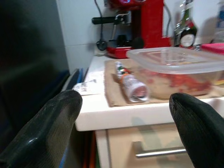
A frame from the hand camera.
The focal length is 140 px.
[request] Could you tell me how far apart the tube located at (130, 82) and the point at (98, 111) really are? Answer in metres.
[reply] 0.072 m
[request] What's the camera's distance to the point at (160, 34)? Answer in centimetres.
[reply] 55.0 cm
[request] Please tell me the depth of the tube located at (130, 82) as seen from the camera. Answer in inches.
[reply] 9.6 in
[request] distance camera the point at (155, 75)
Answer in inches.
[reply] 9.4 in
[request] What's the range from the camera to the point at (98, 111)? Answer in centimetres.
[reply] 22.5 cm
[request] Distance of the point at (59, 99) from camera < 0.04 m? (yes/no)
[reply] no
